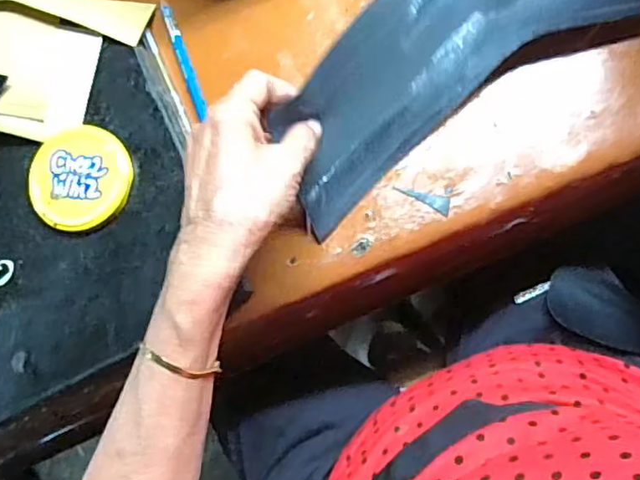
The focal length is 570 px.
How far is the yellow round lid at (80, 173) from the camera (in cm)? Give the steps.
Edge pixels: (82, 124), (82, 233)
Physical size ≈ 7.3 cm
Size in pixels = 233 − 124 = 109 px
Depth = focal length × physical size / size in pixels = 570 × 7.3 / 109 = 38.2 cm
